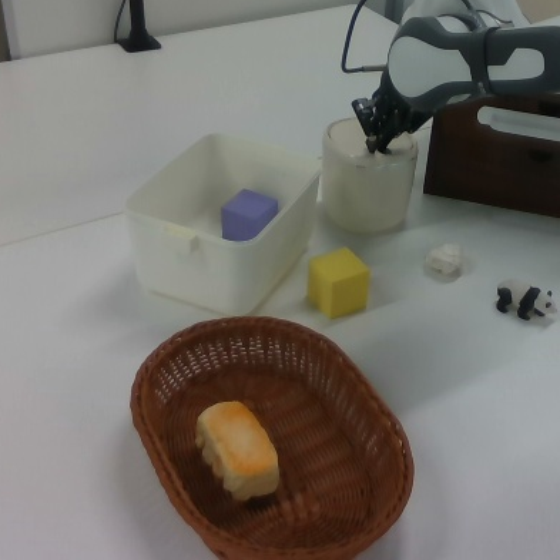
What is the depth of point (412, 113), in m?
1.18
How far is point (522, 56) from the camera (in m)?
0.82
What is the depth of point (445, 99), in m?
0.93
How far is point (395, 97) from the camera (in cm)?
112.4
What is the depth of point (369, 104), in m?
1.15
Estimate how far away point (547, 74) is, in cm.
80.7
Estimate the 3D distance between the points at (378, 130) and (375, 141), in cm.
3.0
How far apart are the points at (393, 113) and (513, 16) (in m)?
0.25
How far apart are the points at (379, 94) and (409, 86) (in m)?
0.22
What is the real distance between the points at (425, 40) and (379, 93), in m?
0.24
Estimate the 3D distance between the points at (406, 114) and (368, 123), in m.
0.05
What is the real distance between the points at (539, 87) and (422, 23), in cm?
16.8
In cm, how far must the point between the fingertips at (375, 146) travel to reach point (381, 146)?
0.8
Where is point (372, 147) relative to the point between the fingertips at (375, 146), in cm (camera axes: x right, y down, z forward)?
-0.4, 0.3, -1.7
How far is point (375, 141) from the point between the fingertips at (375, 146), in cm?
2.7
